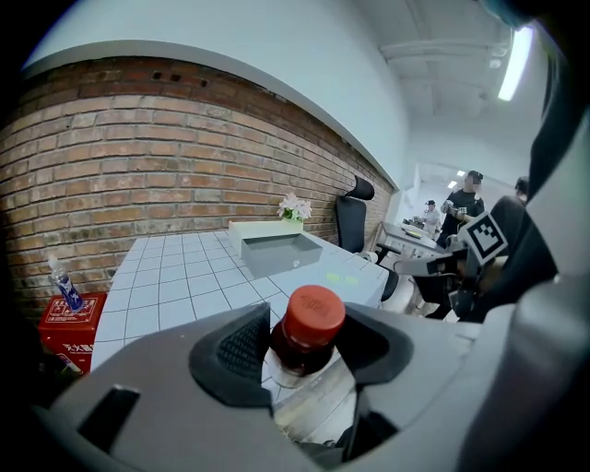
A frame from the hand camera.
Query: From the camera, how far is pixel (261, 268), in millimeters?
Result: 332
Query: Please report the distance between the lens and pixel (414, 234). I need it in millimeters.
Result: 1468
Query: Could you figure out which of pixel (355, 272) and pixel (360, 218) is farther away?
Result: pixel (360, 218)
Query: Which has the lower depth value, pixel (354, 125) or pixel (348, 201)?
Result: pixel (354, 125)
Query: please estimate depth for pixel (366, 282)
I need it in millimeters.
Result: 395
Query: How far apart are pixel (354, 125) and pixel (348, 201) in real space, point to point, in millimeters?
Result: 567
